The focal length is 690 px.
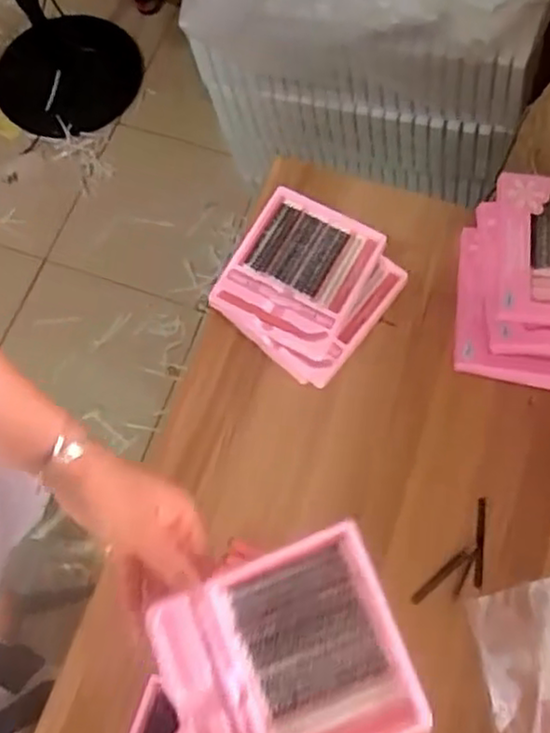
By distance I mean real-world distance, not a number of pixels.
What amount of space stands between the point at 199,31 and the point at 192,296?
0.699 meters

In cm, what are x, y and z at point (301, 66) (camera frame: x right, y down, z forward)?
(4.2, -47.6, 104.9)

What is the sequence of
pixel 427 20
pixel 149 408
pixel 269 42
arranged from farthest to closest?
pixel 149 408, pixel 269 42, pixel 427 20

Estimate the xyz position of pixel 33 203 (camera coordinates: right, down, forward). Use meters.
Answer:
(-0.589, -0.399, 1.670)

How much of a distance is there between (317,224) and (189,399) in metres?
0.239

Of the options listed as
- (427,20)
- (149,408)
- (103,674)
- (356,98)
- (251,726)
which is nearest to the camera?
(251,726)

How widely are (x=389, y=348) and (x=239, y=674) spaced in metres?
0.374

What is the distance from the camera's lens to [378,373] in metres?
0.759

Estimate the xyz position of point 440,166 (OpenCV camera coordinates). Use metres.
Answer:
(0.303, -0.367, 1.225)

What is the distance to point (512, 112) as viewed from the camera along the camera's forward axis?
1.039 m

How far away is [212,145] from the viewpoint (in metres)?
1.728

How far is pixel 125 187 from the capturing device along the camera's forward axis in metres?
1.716

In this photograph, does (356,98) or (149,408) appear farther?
(149,408)

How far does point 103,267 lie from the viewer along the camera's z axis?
1631mm

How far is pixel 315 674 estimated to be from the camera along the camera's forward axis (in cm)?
49.9

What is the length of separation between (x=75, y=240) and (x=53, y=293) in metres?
0.143

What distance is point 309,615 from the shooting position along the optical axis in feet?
1.660

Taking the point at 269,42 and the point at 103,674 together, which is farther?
the point at 269,42

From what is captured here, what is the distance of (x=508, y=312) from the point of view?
26.89 inches

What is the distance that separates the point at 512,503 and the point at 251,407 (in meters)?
0.284

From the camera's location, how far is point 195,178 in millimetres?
1710

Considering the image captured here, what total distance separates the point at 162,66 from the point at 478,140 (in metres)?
0.980

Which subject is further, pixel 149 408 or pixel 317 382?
pixel 149 408
